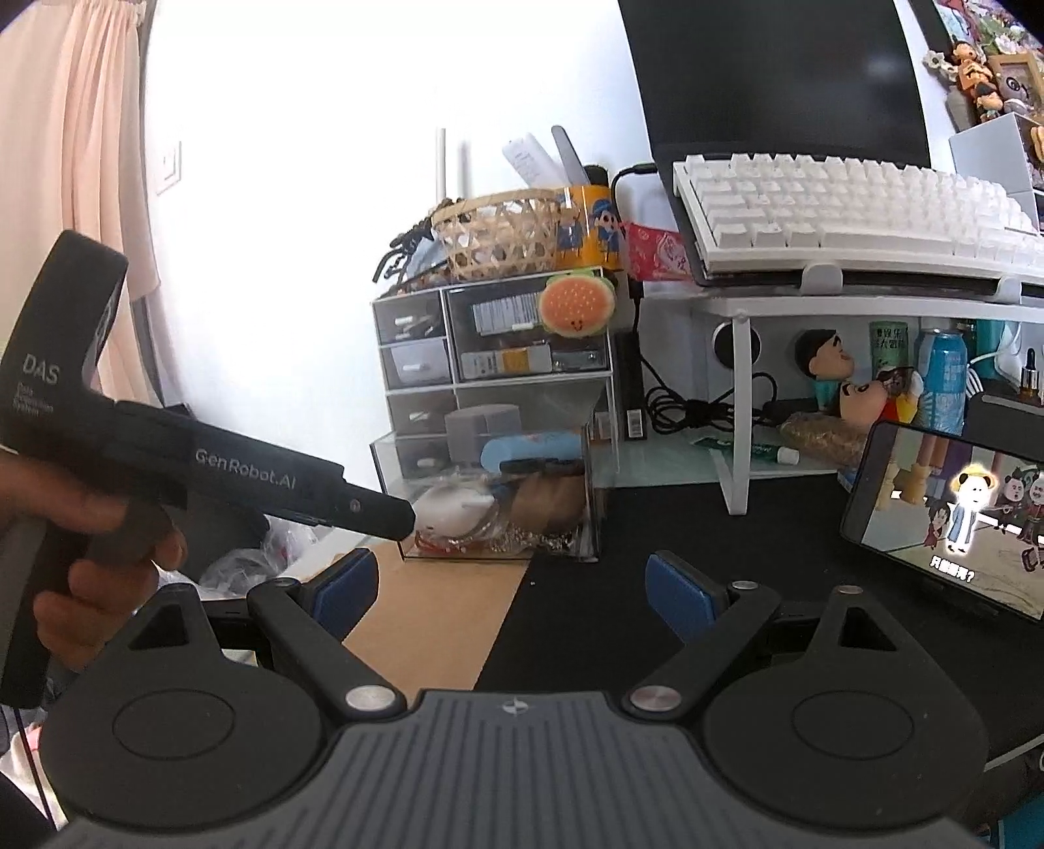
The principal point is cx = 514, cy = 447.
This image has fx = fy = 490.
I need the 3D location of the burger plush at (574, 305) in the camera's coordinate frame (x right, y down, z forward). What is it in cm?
(4.6, -10.7, 37.1)

